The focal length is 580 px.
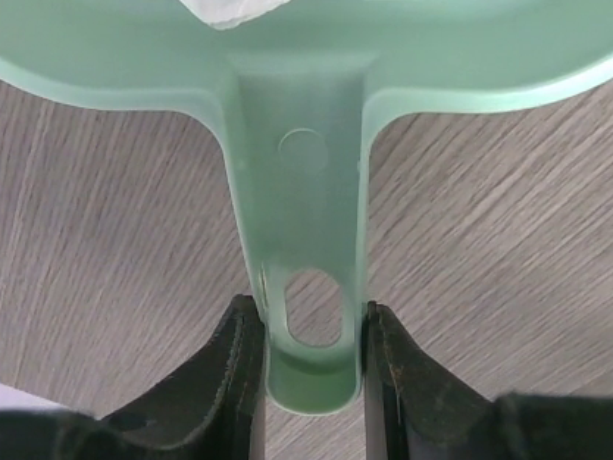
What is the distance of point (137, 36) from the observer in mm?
120

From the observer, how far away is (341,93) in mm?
107

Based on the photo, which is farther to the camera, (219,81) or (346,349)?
(346,349)

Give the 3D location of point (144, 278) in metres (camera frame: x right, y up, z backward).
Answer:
(-0.055, -0.016, -0.197)

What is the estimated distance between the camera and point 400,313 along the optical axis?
0.192 meters

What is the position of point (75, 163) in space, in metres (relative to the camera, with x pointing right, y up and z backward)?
(-0.065, 0.019, -0.166)

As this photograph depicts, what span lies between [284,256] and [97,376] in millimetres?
160

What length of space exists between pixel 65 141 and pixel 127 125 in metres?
0.020

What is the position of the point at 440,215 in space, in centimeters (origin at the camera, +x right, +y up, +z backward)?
(3.7, 0.4, -15.9)

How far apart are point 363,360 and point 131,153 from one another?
8.5 centimetres

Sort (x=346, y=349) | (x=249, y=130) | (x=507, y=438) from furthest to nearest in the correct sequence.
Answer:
(x=346, y=349) > (x=249, y=130) > (x=507, y=438)

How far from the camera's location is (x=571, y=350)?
19.3cm

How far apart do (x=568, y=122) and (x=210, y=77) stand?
3.30 inches

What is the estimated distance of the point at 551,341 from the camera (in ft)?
0.627

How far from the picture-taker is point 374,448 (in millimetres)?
106

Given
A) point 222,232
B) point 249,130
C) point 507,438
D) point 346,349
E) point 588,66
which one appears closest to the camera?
point 507,438

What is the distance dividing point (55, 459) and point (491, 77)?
88 millimetres

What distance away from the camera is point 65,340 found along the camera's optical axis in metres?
0.232

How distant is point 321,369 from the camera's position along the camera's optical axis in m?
0.138

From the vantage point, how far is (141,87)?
0.104 metres

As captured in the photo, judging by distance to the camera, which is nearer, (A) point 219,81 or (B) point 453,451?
(B) point 453,451

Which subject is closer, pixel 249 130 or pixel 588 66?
pixel 588 66

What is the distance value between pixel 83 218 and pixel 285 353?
84 millimetres
